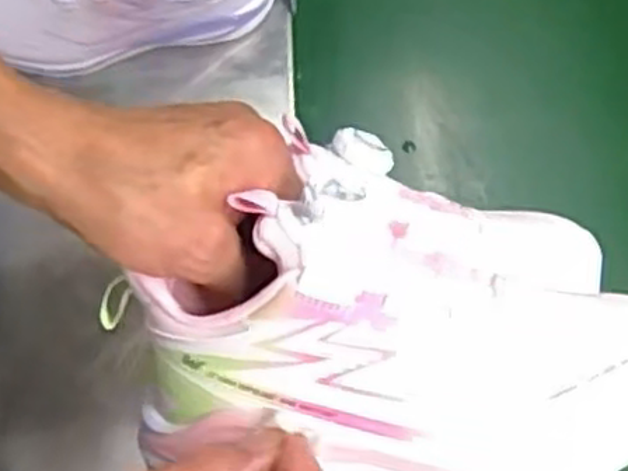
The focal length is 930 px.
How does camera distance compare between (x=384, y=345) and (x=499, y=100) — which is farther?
(x=499, y=100)

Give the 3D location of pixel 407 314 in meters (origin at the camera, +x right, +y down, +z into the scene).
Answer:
(0.034, 0.028, 0.344)

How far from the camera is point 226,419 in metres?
0.356

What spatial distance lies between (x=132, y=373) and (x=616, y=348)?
36.9 centimetres

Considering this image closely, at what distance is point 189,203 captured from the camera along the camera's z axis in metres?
0.350

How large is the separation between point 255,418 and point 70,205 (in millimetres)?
105

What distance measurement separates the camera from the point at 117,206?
343 millimetres

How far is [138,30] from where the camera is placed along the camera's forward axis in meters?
0.627

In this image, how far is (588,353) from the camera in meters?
0.344

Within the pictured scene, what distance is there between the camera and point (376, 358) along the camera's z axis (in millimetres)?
341

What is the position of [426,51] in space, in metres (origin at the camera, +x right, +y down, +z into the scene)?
(0.089, -0.146, 0.731)

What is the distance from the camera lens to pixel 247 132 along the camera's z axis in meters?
0.362

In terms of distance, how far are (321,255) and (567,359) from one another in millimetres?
96

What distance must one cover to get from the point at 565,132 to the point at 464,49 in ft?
0.332

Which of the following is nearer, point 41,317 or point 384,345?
point 384,345

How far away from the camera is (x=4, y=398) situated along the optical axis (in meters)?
0.662

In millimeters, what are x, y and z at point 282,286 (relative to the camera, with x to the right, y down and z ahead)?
(-12, 18, 341)

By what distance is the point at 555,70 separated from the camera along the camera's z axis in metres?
0.730

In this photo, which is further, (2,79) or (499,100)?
(499,100)

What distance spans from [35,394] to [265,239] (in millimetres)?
362

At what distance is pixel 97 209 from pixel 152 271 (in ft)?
0.107
